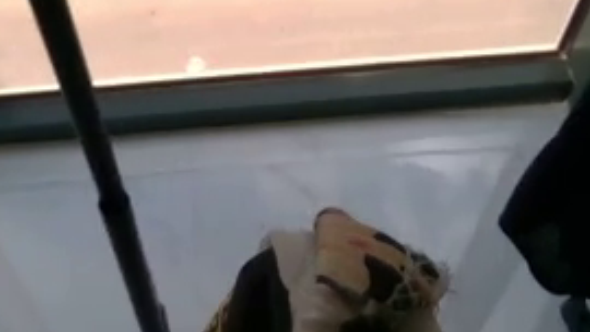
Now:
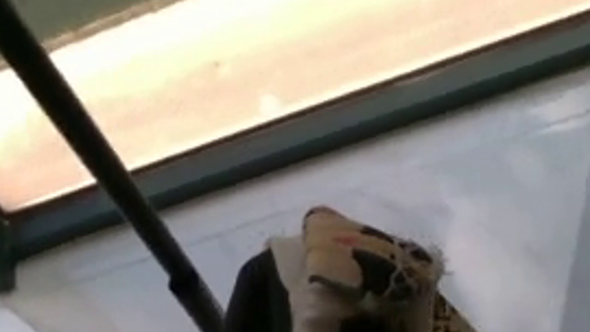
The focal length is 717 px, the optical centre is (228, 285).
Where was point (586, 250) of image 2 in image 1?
[468, 269]
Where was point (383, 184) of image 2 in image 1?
[300, 167]
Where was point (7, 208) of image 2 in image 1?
out of view
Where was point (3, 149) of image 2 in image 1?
out of view
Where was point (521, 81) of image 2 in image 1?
[447, 103]
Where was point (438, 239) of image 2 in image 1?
hidden
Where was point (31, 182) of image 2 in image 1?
out of view
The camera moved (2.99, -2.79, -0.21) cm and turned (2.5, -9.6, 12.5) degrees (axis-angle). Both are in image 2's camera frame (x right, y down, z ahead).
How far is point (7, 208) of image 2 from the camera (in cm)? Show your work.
In image 1: out of view, so can't triangulate
Depth by eye ~ 157.8 cm
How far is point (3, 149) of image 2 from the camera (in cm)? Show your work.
In image 1: out of view, so can't triangulate
Depth by eye ~ 144.4 cm
